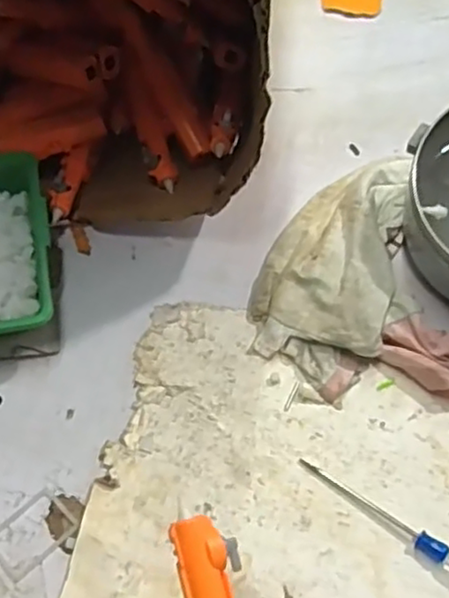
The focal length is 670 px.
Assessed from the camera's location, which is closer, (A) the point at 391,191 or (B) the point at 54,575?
(B) the point at 54,575

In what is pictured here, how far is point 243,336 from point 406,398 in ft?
0.35

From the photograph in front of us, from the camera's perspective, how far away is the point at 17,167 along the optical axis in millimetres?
446

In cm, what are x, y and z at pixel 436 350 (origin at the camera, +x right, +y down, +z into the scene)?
(12.8, 3.1, 40.8)

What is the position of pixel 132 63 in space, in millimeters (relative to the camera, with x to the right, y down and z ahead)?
(-67, -171, 496)

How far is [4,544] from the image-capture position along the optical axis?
360mm

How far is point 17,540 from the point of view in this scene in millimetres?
361

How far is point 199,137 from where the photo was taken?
47.9 cm

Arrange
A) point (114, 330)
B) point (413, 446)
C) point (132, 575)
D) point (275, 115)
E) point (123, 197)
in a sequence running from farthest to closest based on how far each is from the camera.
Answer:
point (275, 115), point (123, 197), point (114, 330), point (413, 446), point (132, 575)

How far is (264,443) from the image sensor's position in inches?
15.40

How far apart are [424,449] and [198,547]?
0.18 meters

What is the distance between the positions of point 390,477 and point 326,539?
52 millimetres

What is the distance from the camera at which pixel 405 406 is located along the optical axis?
1.325 ft

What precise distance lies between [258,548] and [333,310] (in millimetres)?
150

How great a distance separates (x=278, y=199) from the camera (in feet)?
1.63

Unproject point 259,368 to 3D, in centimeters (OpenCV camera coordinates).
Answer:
(2.2, 4.4, 42.0)

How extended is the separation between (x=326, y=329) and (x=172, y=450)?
119 millimetres

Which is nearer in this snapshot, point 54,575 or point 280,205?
point 54,575

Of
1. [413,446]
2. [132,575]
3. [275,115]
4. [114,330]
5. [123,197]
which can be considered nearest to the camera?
[132,575]

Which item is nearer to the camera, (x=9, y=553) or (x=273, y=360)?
(x=9, y=553)

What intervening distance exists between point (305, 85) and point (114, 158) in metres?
0.17

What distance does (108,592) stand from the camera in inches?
13.57

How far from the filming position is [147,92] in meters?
0.49
